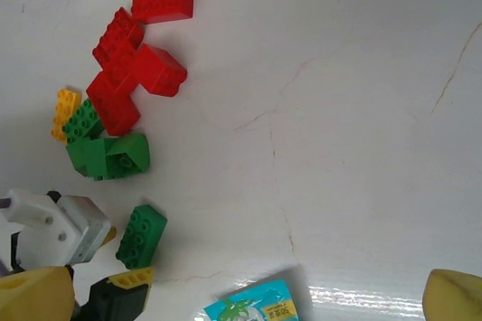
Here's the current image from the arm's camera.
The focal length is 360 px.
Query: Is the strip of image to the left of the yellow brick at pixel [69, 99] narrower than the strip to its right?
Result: yes
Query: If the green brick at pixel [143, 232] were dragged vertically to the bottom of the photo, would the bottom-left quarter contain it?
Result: yes
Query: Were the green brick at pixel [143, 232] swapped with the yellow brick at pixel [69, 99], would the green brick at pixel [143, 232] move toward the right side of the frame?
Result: no
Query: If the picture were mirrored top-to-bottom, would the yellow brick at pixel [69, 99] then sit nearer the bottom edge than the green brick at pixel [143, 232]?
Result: yes
